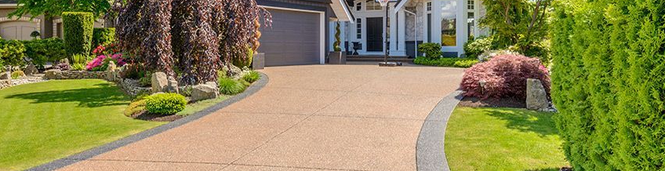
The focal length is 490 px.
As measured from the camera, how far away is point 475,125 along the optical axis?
7699mm

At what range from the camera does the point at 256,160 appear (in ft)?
19.1

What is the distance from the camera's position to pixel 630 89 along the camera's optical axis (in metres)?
3.23

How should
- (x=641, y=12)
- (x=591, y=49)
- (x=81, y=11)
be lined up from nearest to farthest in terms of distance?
(x=641, y=12) < (x=591, y=49) < (x=81, y=11)

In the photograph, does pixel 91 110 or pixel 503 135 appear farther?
pixel 91 110

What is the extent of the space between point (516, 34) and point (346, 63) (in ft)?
27.8

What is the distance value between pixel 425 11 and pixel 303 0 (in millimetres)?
7462

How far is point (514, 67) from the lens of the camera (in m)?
10.2

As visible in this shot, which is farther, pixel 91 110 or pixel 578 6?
pixel 91 110

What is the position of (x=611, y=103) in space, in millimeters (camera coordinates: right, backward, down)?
(2041, -3574, 135)

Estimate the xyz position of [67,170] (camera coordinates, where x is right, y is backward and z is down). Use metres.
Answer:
(-3.03, -5.55, 0.97)

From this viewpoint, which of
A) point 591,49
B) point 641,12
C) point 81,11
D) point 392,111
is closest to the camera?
point 641,12

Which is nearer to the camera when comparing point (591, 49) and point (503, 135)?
point (591, 49)

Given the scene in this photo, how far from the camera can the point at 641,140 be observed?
3228 mm

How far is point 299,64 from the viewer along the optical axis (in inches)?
815

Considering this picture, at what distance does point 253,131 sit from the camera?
7495 millimetres

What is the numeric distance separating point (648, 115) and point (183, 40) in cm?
1001

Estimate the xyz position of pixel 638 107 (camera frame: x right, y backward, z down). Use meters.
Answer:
(2.01, -3.21, 0.15)

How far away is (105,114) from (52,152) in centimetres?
306

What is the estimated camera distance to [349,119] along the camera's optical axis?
8243 mm

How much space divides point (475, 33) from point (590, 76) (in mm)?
20291

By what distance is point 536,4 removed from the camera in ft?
52.8

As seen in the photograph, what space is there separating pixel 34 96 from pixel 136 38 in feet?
11.6
